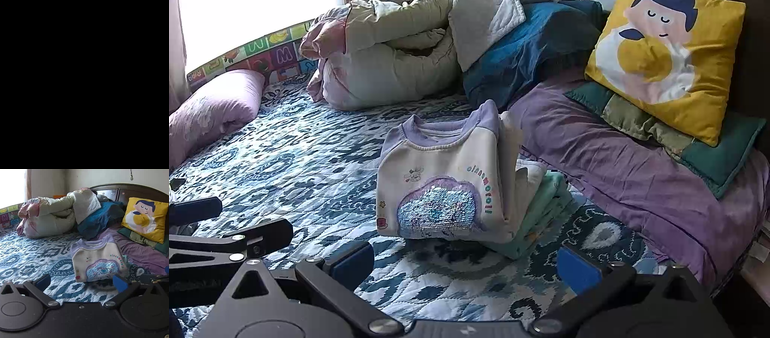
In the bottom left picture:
> Quick sanity check: point (x=121, y=204) more than 60 cm out from the camera? Reply YES or NO.
YES
> Quick sanity check: the alphabet play mat near (x=4, y=217) more than 57 cm out from the camera? Reply YES or NO.
YES
> Quick sanity check: the bundled pale comforter near (x=50, y=218) more than 180 cm out from the camera? Reply YES or NO.
NO
> Quick sanity check: point (x=77, y=172) more than 76 cm out from the camera? Reply YES or NO.
YES
> Quick sanity check: the blue-and-white quilt near (x=20, y=257) more than 120 cm out from the camera? Reply YES or NO.
NO
> Quick sanity check: the dark headboard near (x=146, y=191) more than 34 cm out from the camera? Reply YES or NO.
YES
> Depth estimate for point (x=68, y=255), please.
61.2 cm
> Which is closest to the camera between point (x=92, y=179) and point (x=35, y=269)?
Point (x=35, y=269)
